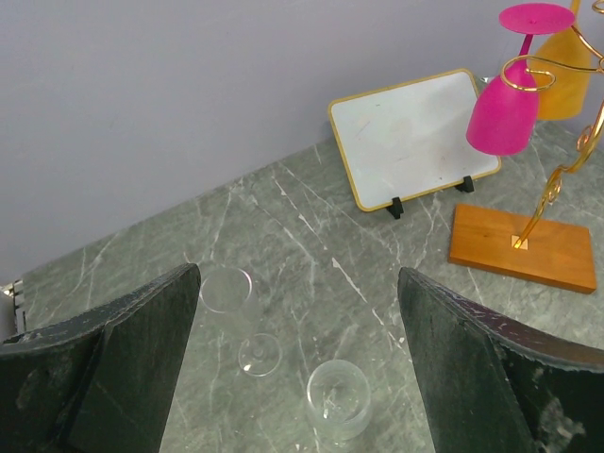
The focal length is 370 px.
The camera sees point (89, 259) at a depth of 68 centimetres.
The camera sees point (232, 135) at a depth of 70 centimetres.
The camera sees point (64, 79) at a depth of 50 centimetres.
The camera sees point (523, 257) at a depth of 59 centimetres.
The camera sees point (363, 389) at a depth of 34 centimetres.
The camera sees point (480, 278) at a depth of 59 centimetres.
